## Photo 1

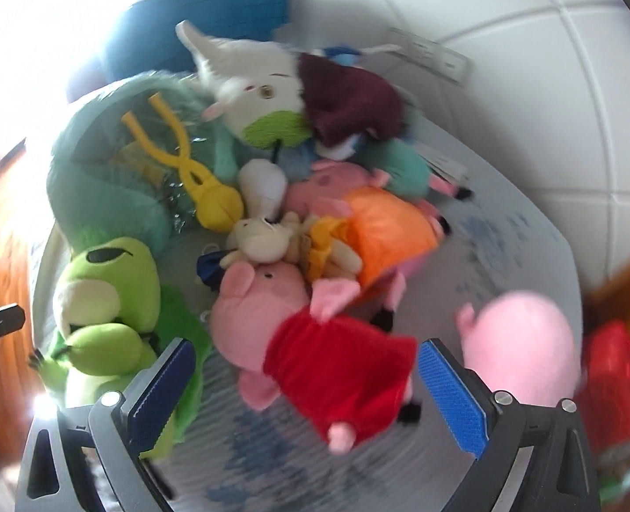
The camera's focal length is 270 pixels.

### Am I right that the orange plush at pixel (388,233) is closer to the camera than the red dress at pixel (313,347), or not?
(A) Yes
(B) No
B

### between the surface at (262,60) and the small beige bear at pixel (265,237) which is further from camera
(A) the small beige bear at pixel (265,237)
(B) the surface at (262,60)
B

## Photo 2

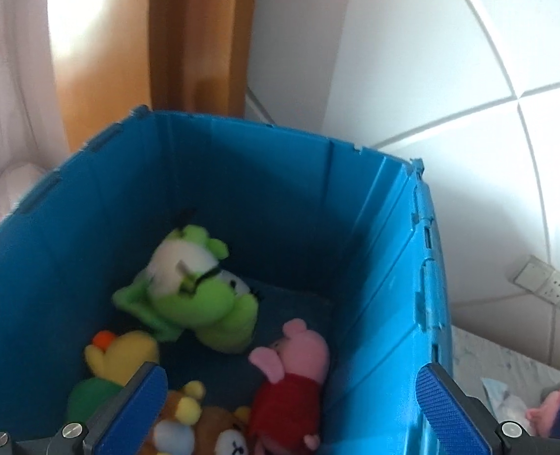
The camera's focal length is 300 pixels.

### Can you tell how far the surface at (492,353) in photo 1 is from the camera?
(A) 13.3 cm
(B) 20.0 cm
B

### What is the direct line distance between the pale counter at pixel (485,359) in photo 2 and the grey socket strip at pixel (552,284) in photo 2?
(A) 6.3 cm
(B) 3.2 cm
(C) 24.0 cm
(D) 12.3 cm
C

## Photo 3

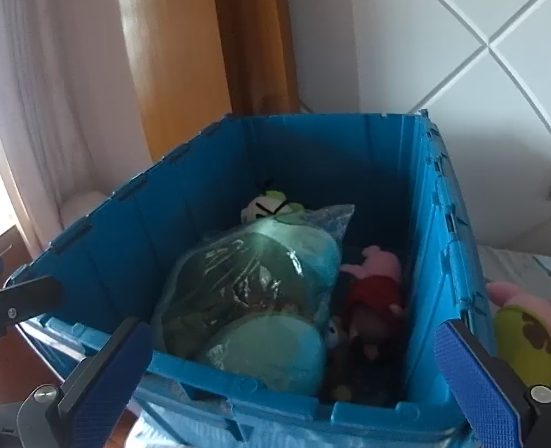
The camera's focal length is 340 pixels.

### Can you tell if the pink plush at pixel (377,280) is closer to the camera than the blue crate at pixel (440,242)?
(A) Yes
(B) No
B

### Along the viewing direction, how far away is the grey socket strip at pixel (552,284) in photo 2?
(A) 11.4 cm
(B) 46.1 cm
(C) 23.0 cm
B

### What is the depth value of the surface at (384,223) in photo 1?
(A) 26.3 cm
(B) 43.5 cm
A

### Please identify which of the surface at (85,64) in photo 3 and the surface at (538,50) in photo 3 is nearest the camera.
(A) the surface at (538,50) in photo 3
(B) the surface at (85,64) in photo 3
A

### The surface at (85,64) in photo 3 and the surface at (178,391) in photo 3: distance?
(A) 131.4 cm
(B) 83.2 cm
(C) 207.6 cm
A

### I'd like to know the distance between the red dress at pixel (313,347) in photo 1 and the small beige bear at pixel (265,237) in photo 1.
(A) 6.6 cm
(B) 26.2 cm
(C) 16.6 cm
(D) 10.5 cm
D

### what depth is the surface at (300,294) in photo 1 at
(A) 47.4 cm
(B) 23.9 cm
B

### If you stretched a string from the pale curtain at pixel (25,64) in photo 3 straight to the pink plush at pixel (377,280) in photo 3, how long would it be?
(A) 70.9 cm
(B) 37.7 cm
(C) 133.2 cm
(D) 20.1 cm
C

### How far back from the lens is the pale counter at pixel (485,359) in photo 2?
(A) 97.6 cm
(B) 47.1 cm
B

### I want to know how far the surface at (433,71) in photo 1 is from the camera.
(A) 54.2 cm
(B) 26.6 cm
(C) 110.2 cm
A

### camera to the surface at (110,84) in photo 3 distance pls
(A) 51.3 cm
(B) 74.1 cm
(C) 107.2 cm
C

